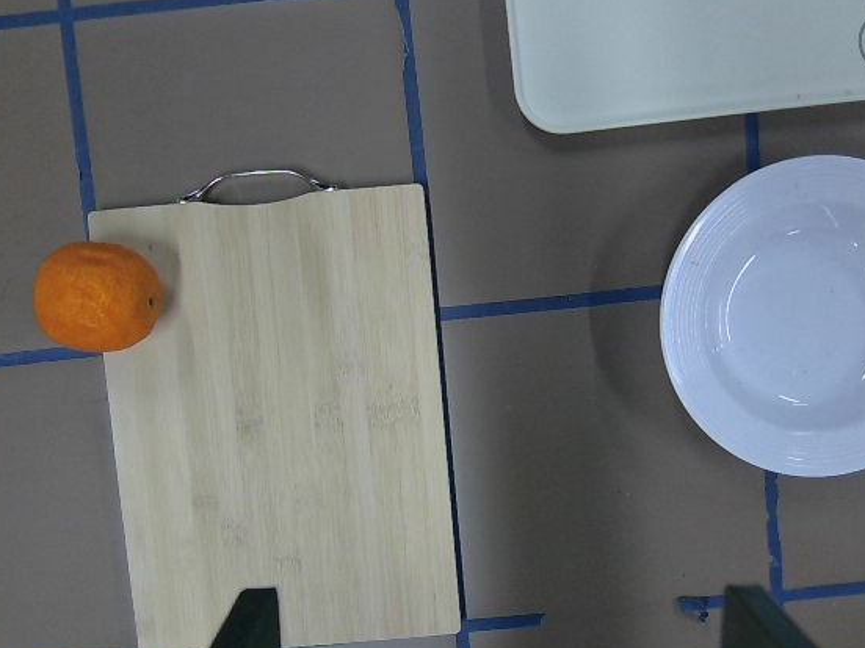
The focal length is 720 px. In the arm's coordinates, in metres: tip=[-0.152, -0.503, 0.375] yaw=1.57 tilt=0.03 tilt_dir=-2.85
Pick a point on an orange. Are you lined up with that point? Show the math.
Orange: at (97, 291)
Spot straight below the gripper: (460, 383)
Gap right in the picture ≈ -0.227 m
Gap up in the picture ≈ 0.072 m
Picture right, in the arm's axes = (cos(yaw), sin(yaw)) = (cos(1.57), sin(1.57)) = (0.001, 1.000)
Picture up, in the arm's axes = (-sin(yaw), cos(yaw)) = (-1.000, 0.001)
Move = gap right × picture right + gap up × picture up = -0.227 × (0.001, 1.000) + 0.072 × (-1.000, 0.001) = (-0.072, -0.227) m
New position = tip + move = (-0.152, -0.503) + (-0.072, -0.227) = (-0.224, -0.730) m
Distance to move = √((-0.072)² + (-0.227)²) = 0.238 m
Lined up (within 0.02 m)? 0.238 ≥ 0.02, so no
